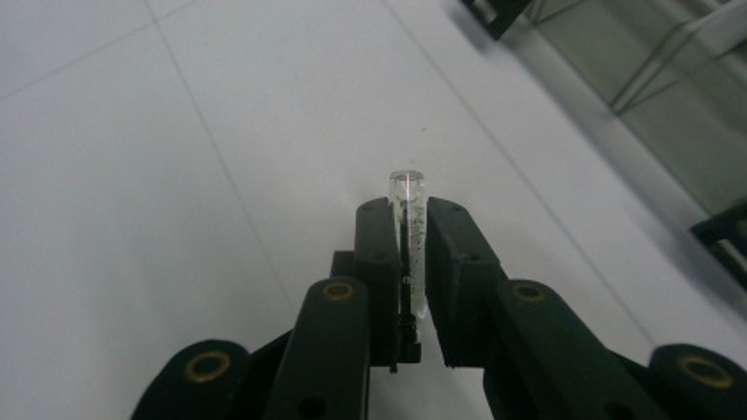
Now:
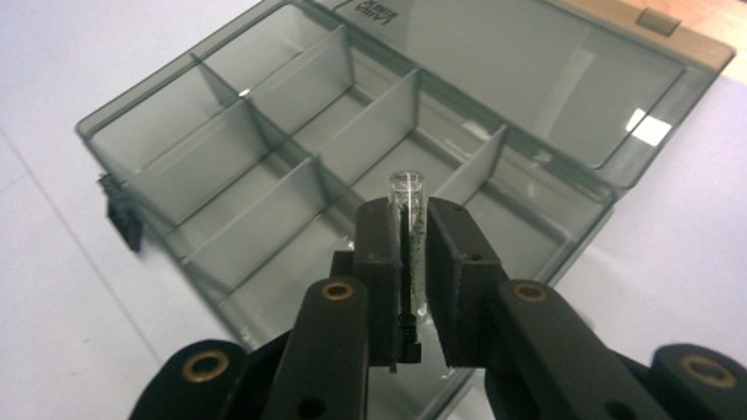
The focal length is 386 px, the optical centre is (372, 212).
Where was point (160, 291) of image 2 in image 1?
[510, 96]
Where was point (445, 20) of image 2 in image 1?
out of view
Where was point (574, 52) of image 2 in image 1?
out of view
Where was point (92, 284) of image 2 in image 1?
[422, 70]
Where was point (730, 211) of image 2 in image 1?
out of view
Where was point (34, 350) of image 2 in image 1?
[359, 125]
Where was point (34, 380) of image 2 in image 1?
[362, 157]
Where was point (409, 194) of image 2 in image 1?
moved
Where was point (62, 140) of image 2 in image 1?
out of view
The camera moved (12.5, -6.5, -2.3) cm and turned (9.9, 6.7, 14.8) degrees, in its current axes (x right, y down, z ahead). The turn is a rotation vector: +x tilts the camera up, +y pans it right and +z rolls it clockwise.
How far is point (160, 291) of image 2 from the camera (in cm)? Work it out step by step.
Match in image 1: (510, 96)
Lens distortion: small
Without the rotation = (510, 96) rotated by (-9.9, -6.7, -14.8) degrees = (434, 144)
Disparity in x = 434 − 160 = 274 px
Pixels from centre = 434 − 372 = 62 px
Depth = (focal length × move right − pixels from centre × move ahead) ÷ disparity = (386 × 12.5 − 62 × (-2.3)) ÷ 274 = (4825 − (-142.6)) ÷ 274 = 4967.6 ÷ 274 = 18.1 cm
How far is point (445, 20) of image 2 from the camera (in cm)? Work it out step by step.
Match in image 1: out of view, so can't triangulate
Depth ≈ 24.0 cm
